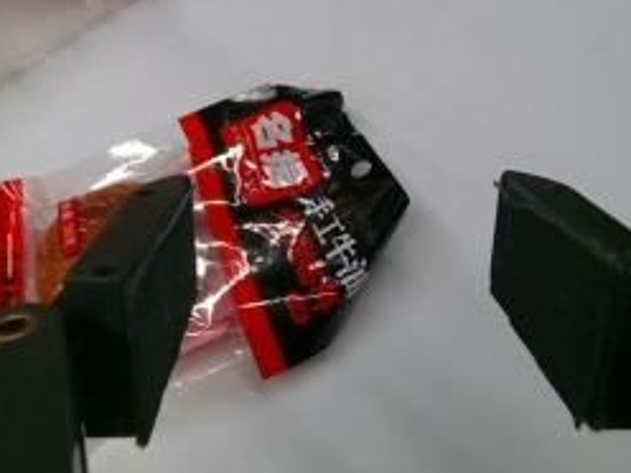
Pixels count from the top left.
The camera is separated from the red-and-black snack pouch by 204 millimeters.
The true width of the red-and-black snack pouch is 66 millimeters.
